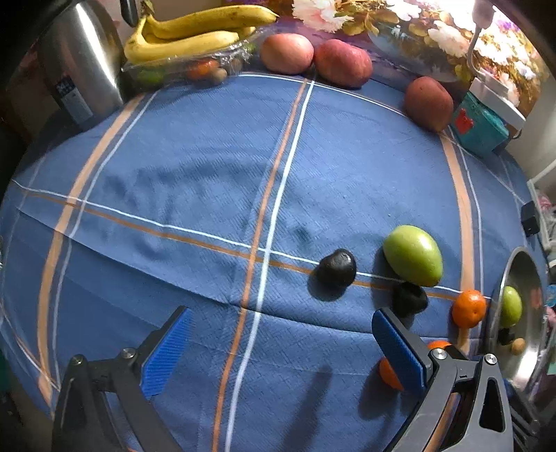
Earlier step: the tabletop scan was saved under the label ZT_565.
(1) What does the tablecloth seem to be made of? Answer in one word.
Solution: Fabric
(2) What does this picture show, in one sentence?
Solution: A robot gripper reaches over a table with a blue striped cloth, where various fruits and a few household items are spread around.
(3) Is the green fruit at [413, 254] farther from the camera than point [173, 349], or is it the other way around?
Solution: The green fruit at [413, 254] is the farther one.
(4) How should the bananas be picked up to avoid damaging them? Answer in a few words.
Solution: Gently, with a light grip
(5) For this image, is point [287, 422] less than 0.3 m away from the camera?
Solution: yes
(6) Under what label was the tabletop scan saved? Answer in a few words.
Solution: ZT_565
